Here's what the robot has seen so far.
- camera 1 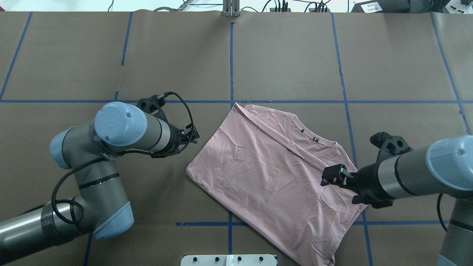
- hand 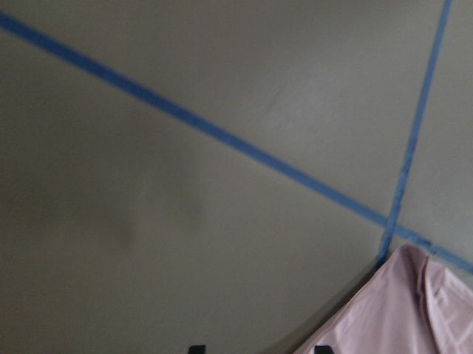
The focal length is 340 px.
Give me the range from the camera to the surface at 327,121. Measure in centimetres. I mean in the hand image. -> 29.0
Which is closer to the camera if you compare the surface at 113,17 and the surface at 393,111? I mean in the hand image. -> surface at 113,17
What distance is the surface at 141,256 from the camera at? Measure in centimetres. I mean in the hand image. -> 22.5
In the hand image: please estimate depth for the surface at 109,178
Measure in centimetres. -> 22.2
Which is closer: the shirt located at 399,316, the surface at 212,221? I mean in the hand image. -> surface at 212,221
